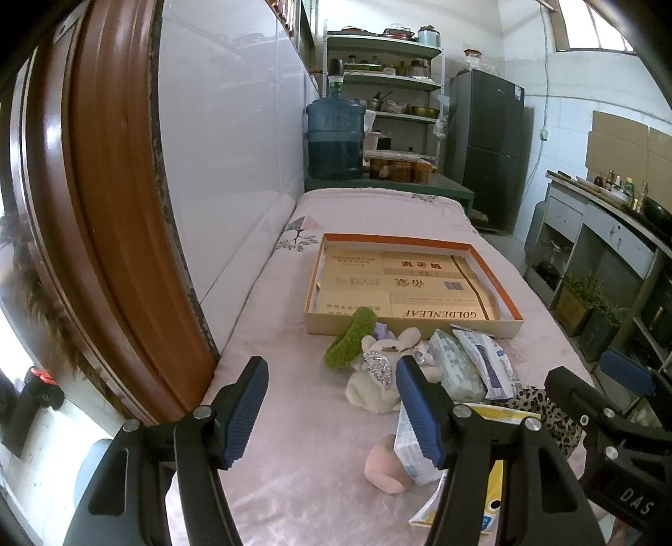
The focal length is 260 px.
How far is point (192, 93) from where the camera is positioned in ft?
0.551

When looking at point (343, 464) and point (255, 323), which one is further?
point (255, 323)

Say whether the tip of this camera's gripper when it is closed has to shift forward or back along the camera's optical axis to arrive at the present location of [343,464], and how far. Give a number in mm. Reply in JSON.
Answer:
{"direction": "forward", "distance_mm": 51}

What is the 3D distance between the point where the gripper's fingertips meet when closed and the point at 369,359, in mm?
74

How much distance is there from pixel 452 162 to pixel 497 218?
0.672 metres

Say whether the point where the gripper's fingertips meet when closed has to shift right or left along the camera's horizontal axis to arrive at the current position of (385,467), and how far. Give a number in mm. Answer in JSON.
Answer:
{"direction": "right", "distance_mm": 38}

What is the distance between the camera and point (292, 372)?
263 millimetres

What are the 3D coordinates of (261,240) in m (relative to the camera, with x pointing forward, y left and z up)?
(0.460, 0.132, 0.099)

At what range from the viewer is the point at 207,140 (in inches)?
8.78

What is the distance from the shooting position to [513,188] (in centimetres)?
179.4

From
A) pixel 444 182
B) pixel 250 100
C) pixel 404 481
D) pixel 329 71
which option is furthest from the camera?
pixel 444 182

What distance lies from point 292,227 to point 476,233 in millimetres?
480

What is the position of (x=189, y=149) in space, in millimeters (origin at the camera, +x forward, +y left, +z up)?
(194, 140, 140)

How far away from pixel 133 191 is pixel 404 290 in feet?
1.157

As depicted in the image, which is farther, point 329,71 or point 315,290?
point 329,71

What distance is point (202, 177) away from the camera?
229 millimetres

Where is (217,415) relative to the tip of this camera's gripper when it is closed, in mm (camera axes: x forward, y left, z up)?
(-59, 38, -5)

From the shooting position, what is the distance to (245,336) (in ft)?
1.009

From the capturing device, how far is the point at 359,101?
1645 millimetres

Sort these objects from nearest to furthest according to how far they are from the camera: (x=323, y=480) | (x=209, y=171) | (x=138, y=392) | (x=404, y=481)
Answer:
1. (x=404, y=481)
2. (x=323, y=480)
3. (x=138, y=392)
4. (x=209, y=171)

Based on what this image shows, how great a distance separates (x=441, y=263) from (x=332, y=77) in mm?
968

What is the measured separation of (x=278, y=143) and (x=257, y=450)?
1.984ft

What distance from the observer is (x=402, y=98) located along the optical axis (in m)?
1.757

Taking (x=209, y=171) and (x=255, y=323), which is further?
(x=255, y=323)

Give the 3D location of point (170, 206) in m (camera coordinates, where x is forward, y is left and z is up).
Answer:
(0.181, 0.141, 0.075)

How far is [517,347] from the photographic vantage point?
282 millimetres

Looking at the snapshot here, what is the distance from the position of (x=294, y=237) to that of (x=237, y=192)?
215 mm
